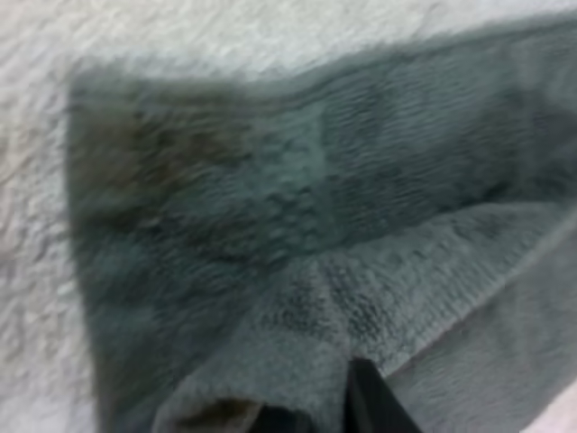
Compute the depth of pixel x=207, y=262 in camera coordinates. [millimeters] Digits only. 117
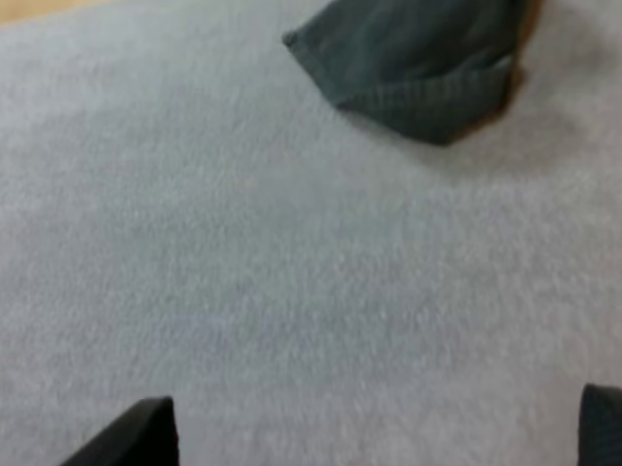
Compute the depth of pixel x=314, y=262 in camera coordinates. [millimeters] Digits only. 456
